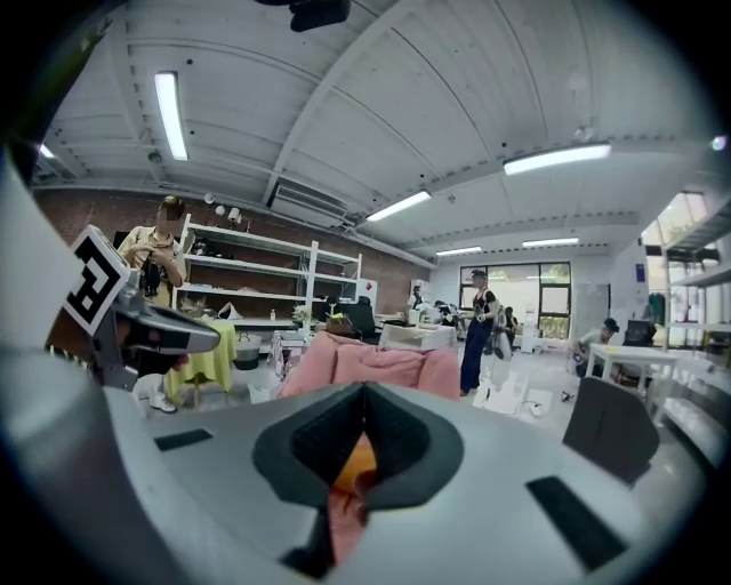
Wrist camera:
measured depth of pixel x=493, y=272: 430.0 cm
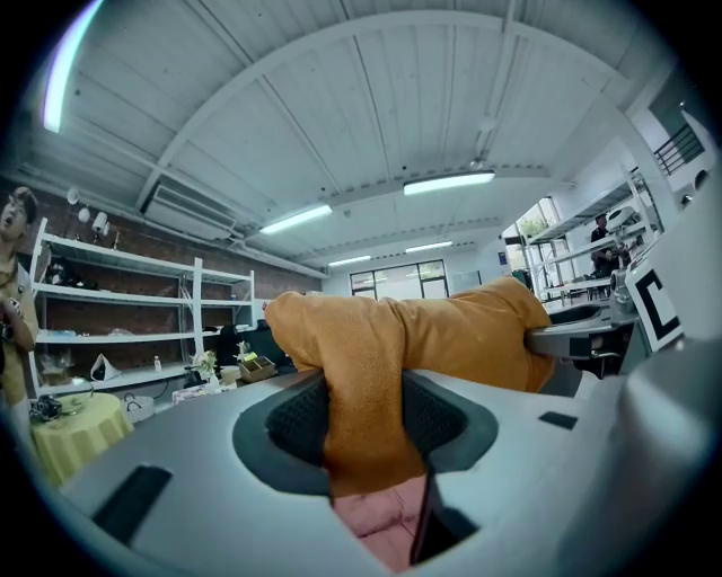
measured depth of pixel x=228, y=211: 202.7 cm
